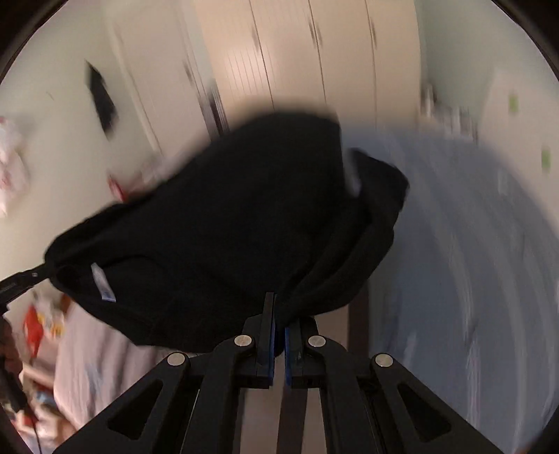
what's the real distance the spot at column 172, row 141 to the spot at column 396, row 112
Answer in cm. Roughly 235cm.
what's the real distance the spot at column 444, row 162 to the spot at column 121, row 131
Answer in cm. Roughly 272cm.
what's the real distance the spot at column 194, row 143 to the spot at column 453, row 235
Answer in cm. Roughly 253cm.
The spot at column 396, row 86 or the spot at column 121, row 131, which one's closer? The spot at column 396, row 86.
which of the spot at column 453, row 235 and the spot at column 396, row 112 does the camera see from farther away The spot at column 396, row 112.
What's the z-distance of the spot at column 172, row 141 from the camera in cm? Roughly 216cm.
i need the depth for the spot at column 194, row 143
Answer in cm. Roughly 218cm.
